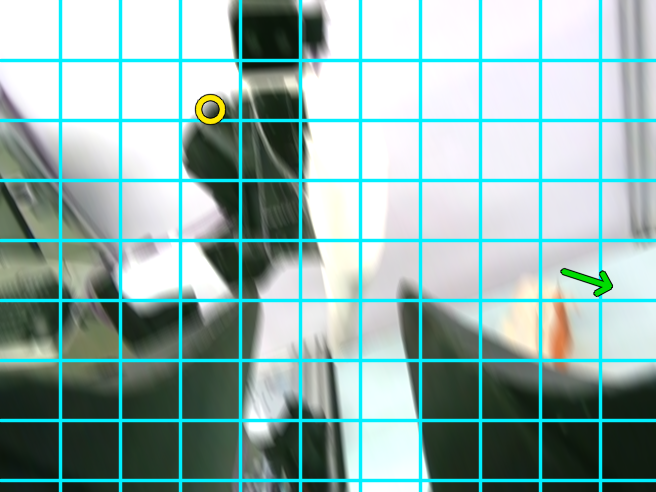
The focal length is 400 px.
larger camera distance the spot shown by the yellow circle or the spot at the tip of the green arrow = The spot at the tip of the green arrow
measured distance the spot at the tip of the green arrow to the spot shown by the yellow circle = 30.6in
